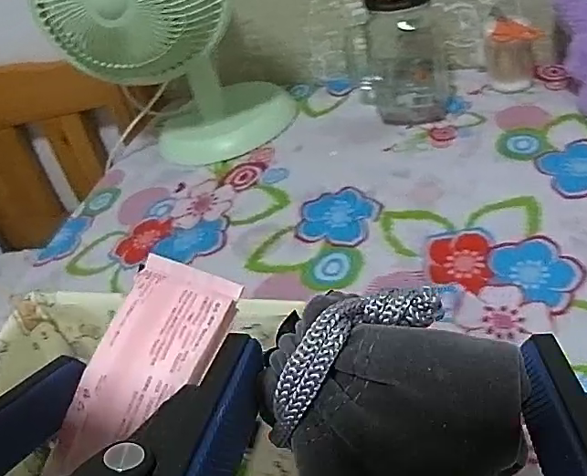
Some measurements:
quick check: the pink packet near (162, 346) or the box near (66, 318) closer to cam? Tell me briefly. -> The pink packet is closest.
What's the depth of the grey drawstring pouch near (413, 446) in this frame? Tell me briefly. -> Close to 9.9cm.
For this image, determine the depth of point (87, 437). Tell me briefly. -> It's about 15.3cm away.
what's the gap in depth from point (131, 419) to point (288, 224)
Tell me briefly. -> Around 34.0cm deeper.
Am I right that point (471, 202) is closer to the camera than point (256, 356), or not? Reply YES or NO. -> NO
Depth reading at point (310, 432)? Tell me briefly. -> About 10.7cm from the camera.
So how far is point (256, 356) from the pink packet near (162, 346)? Tell me briefly. -> ~4.9cm
How far is point (19, 109) from where the picture was taken? Tell me briefly. -> Looks like 83.8cm.
